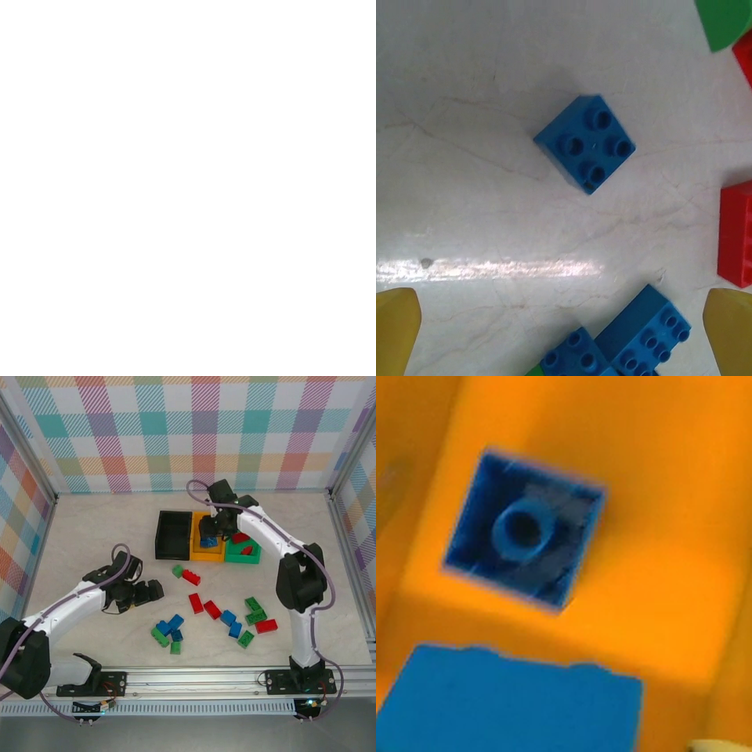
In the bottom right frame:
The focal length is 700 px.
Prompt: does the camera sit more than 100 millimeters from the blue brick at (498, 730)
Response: no

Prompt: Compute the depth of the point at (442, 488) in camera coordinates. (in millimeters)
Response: 210

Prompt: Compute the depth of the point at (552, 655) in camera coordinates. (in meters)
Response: 0.210

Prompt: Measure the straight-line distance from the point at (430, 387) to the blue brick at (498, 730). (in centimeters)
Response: 12.0

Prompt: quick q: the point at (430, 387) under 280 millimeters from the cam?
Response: yes

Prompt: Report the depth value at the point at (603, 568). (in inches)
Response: 8.2

